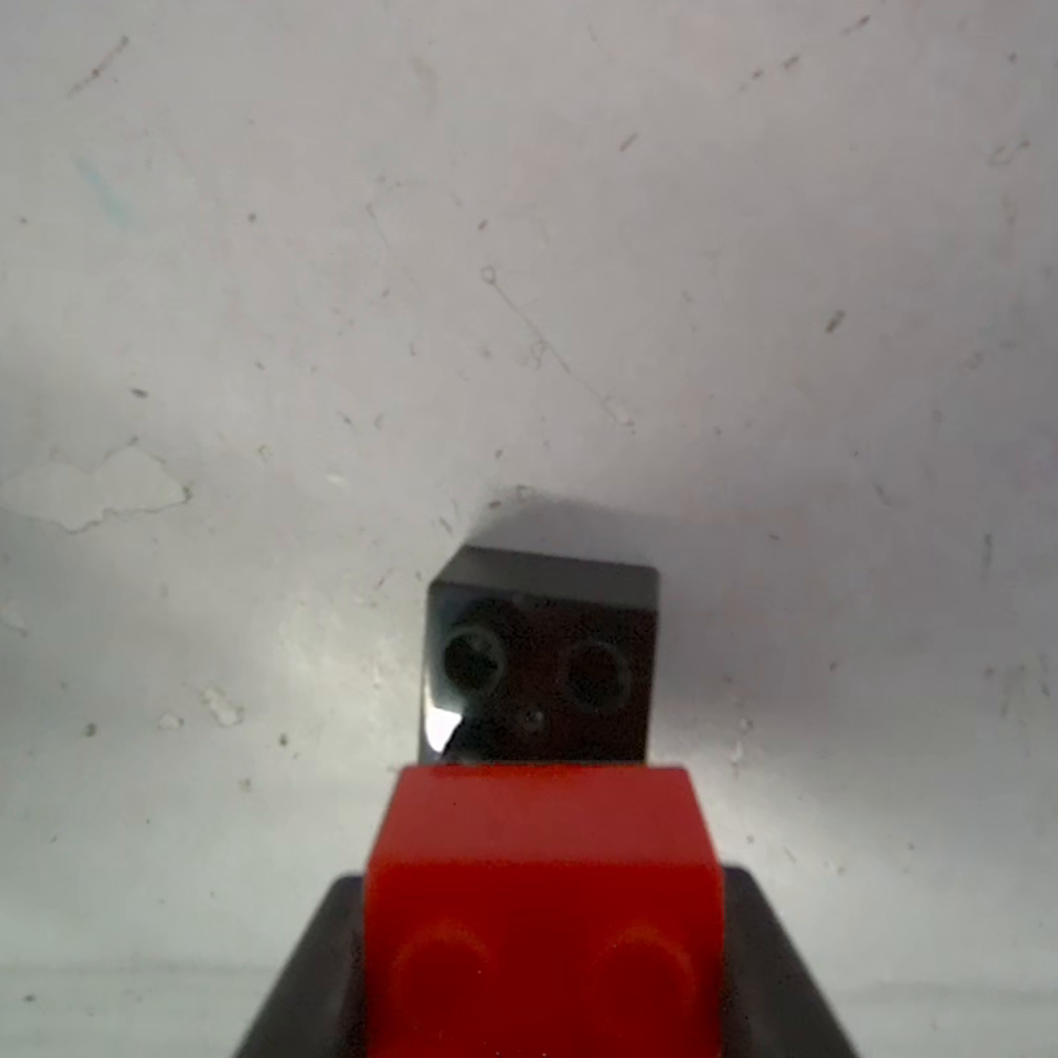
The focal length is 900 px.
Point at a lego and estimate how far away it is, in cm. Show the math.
Position in the image: (538, 876)
Endpoints: (366, 996), (719, 996)
Apparent size = 719 − 366 = 353 px
True size ≈ 3.1 cm
Depth = focal length × true size / apparent size = 900 × 3.1 / 353 = 7.9 cm
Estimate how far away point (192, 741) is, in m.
0.15
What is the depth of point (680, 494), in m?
0.14
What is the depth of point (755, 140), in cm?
12.9
